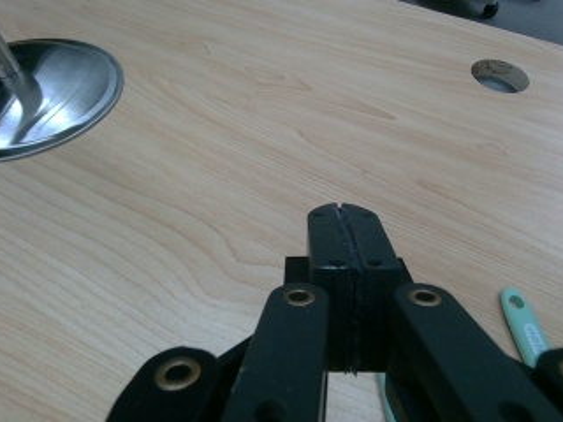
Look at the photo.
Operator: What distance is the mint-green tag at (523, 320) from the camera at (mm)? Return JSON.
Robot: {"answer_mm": 183}
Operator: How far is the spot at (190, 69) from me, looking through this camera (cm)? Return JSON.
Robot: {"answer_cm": 32.3}
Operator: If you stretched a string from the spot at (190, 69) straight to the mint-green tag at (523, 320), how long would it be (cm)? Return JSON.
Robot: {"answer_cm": 29.7}
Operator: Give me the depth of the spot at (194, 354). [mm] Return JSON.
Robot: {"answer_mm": 63}
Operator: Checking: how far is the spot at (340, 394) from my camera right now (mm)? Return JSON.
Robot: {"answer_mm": 172}
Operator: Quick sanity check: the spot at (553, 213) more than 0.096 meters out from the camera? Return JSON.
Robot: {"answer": true}
